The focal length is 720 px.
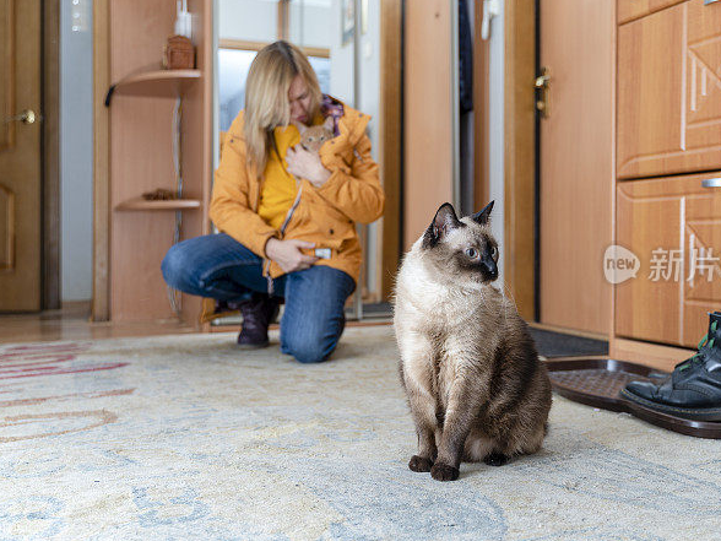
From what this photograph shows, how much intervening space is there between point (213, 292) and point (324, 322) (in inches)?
19.4

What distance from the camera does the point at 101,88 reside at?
3.71 metres

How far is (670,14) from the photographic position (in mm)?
1955

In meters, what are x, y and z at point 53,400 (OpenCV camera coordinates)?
(-0.76, 0.32, 1.82)

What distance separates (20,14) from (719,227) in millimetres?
4363

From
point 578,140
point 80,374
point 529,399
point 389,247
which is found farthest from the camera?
point 389,247

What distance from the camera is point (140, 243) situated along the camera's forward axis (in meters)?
3.82

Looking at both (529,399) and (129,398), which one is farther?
(129,398)

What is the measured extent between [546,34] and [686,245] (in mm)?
1883

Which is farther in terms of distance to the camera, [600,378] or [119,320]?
[119,320]

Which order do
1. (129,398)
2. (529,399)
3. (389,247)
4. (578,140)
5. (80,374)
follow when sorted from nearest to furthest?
(529,399)
(129,398)
(80,374)
(578,140)
(389,247)

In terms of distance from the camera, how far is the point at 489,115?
12.4ft

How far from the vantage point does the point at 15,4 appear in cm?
456

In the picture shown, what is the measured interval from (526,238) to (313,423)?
2.23 metres

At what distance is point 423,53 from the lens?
428cm

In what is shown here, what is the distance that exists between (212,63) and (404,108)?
5.35 ft

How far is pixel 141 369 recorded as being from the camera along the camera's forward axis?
227 cm

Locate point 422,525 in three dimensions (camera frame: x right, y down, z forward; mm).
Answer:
(84, 343, 972)

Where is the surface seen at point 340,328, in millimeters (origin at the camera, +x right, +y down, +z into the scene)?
(-70, 200, 2518)

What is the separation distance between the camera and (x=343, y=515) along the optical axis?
1.01m

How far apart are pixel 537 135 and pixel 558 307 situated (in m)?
0.85

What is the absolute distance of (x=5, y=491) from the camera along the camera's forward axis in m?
1.13

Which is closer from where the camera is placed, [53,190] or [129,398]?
[129,398]
